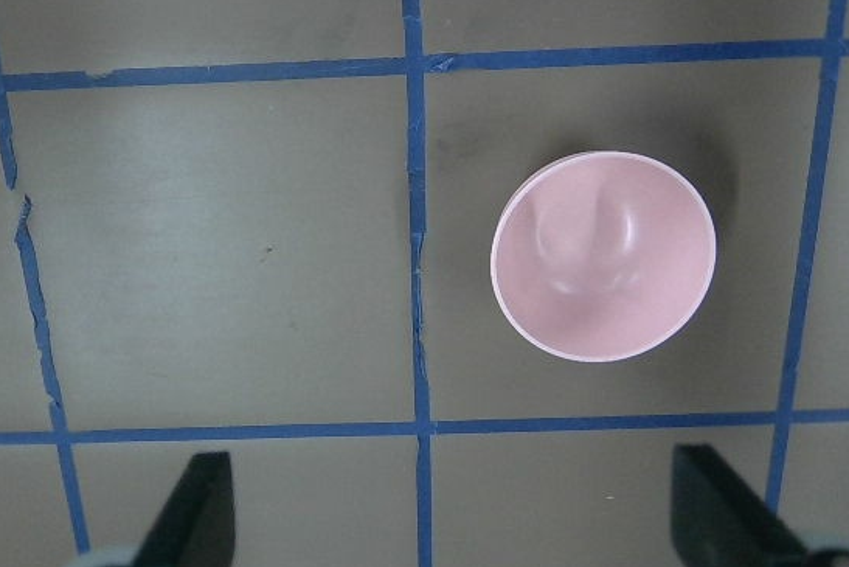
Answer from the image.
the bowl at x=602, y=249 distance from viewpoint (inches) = 17.2
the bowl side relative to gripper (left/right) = right
